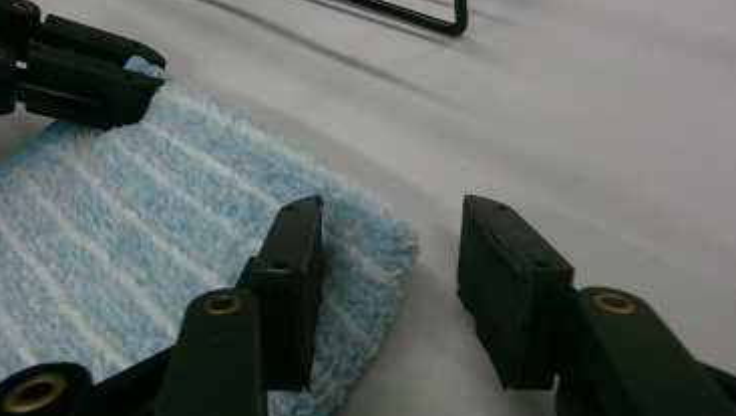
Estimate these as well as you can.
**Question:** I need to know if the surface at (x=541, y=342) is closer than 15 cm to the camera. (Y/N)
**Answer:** Y.

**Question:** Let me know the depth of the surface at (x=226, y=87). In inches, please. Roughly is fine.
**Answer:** 7 in.

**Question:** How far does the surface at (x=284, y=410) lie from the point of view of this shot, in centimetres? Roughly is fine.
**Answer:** 8 cm.

